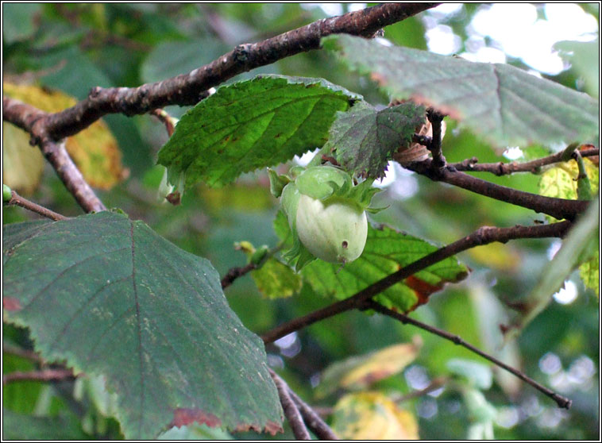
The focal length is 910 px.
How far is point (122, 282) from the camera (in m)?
0.190
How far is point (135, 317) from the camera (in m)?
0.185
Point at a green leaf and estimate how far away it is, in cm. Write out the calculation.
Location: (252, 129)
Endpoints: (158, 162), (358, 95)
Size in the image = √((358 - 158)² + (162 - 95)²) = 211 px
Real size ≈ 5.2 cm
Distance from the camera = focal length · real size / size in the image = 910 · 5.2 / 211 = 22.4 cm
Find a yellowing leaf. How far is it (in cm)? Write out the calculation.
Location: (368, 368)
Endpoints: (318, 387), (419, 348)
Size in the image = √((419 - 318)² + (387 - 348)²) = 108 px
Real size ≈ 4.5 cm
Distance from the camera = focal length · real size / size in the image = 910 · 4.5 / 108 = 37.9 cm
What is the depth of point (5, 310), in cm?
17.3
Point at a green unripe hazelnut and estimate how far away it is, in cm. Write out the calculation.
Location: (331, 229)
Endpoints: (297, 209), (363, 247)
Size in the image = √((363 - 297)² + (247 - 209)²) = 76 px
Real size ≈ 1.6 cm
Distance from the camera = focal length · real size / size in the image = 910 · 1.6 / 76 = 19.2 cm
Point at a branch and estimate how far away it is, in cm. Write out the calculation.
Location: (416, 267)
Endpoints: (261, 336), (569, 221)
Size in the image = √((569 - 261)² + (336 - 221)²) = 329 px
Real size ≈ 8.6 cm
Distance from the camera = focal length · real size / size in the image = 910 · 8.6 / 329 = 23.8 cm
